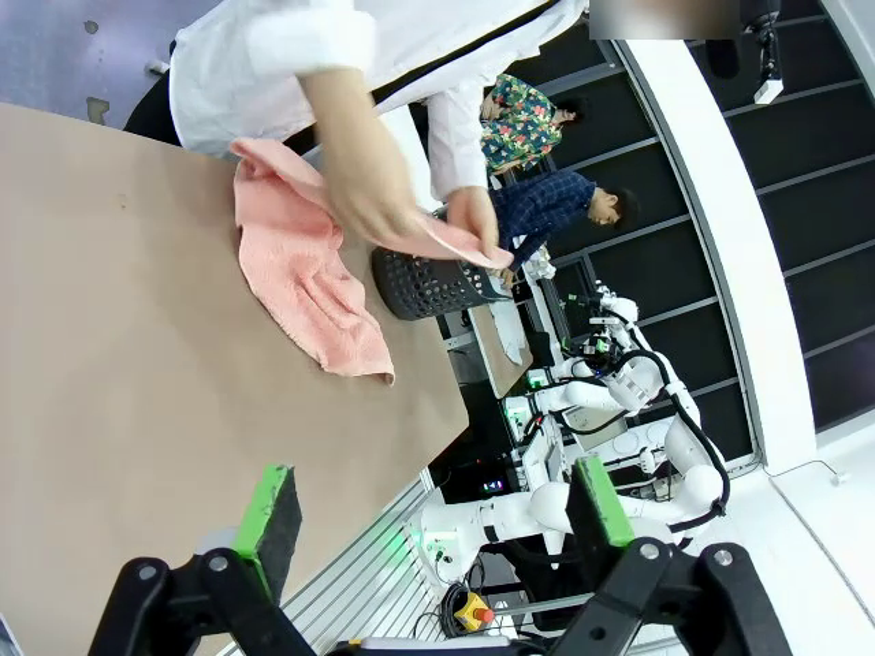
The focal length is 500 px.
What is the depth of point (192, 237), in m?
0.567
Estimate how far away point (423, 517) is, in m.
1.165
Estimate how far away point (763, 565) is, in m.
2.862
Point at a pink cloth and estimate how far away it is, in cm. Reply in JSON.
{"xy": [293, 267], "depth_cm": 76.8}
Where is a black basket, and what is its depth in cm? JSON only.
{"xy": [420, 287], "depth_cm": 102.4}
